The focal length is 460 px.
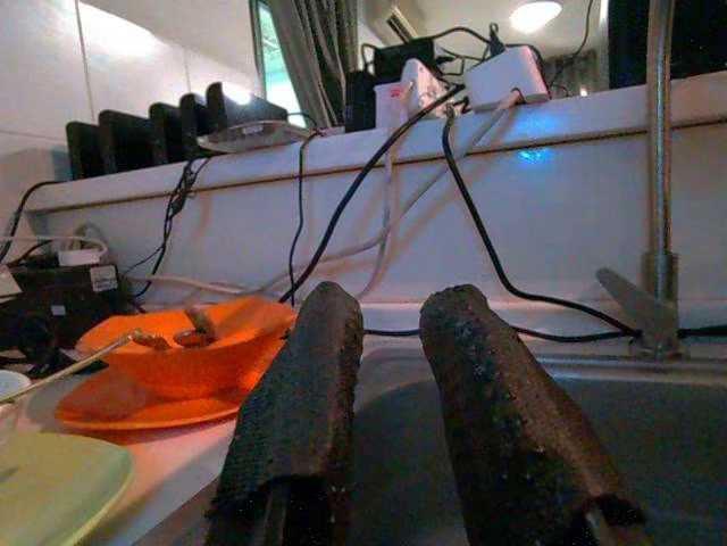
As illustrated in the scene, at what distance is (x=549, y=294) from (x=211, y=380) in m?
0.331

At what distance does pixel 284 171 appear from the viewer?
0.549 metres

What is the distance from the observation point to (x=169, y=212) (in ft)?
2.073

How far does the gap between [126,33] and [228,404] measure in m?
0.900

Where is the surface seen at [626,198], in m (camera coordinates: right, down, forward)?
(0.248, -0.065, 0.424)

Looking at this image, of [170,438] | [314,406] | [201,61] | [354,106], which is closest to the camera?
[314,406]

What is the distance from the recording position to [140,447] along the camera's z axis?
30.4cm

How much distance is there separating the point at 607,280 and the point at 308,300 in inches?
13.46

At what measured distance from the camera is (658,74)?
358mm

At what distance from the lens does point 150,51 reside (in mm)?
977

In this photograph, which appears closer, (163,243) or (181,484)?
(181,484)

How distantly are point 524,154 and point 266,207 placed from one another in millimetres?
309

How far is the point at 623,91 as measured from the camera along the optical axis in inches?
15.76

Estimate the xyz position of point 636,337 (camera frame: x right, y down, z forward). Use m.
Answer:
(0.251, 0.064, 0.413)

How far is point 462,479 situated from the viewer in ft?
0.229

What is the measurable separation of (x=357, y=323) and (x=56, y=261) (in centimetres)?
67.5

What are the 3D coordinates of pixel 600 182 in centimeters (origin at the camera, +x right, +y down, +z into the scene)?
(22.7, -8.1, 43.1)

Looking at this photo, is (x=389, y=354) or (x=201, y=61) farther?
(x=201, y=61)

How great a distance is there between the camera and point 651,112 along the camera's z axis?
14.48 inches

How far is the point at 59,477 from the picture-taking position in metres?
0.242

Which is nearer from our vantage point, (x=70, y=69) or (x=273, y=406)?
(x=273, y=406)

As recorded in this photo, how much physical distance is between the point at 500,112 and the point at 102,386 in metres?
0.434

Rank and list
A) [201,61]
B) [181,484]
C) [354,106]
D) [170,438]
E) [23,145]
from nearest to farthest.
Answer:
1. [181,484]
2. [170,438]
3. [354,106]
4. [23,145]
5. [201,61]
